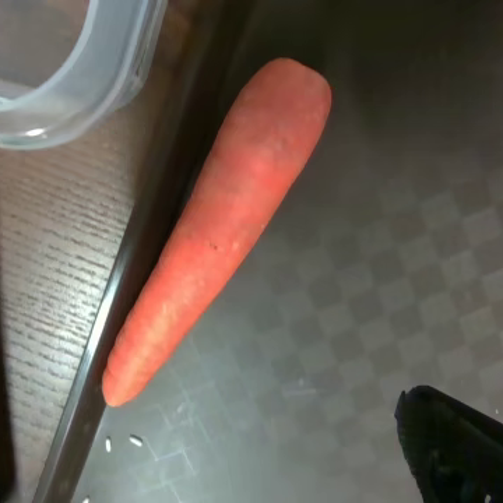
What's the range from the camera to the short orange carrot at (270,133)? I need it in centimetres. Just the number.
13.6

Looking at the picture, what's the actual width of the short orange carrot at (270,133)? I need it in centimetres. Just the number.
2.5

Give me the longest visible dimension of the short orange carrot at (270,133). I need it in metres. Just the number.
0.128

